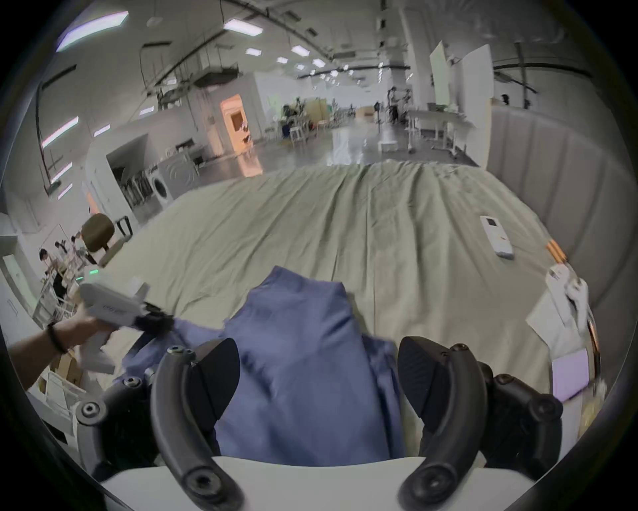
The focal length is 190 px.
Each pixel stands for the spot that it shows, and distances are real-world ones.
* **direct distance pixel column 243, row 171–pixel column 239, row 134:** 389.7 cm.
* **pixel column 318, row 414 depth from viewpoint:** 17.6 cm.
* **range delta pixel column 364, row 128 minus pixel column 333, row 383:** 453.6 cm.
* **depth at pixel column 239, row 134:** 568.2 cm.
